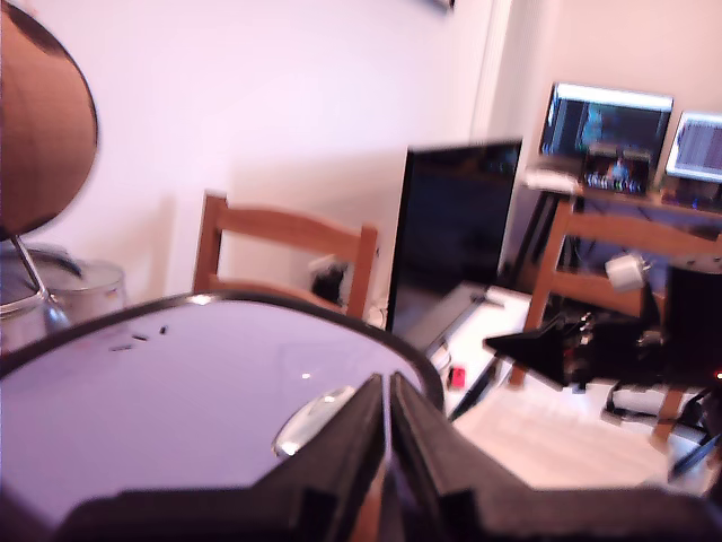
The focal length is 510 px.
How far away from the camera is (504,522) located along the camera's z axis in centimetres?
5.2

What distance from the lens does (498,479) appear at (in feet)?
0.259

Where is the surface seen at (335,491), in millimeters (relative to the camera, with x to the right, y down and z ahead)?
(-4, 33, 76)

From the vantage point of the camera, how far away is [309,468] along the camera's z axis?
0.279 ft

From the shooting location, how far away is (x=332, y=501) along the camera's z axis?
2.81 inches

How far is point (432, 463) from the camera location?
0.086 m

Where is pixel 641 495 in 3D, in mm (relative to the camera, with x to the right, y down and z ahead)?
(30, 24, 55)

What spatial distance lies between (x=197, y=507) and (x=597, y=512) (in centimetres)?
4.2

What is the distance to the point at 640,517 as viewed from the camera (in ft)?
0.171

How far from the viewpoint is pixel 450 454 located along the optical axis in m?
0.088

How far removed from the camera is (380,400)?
0.374 ft
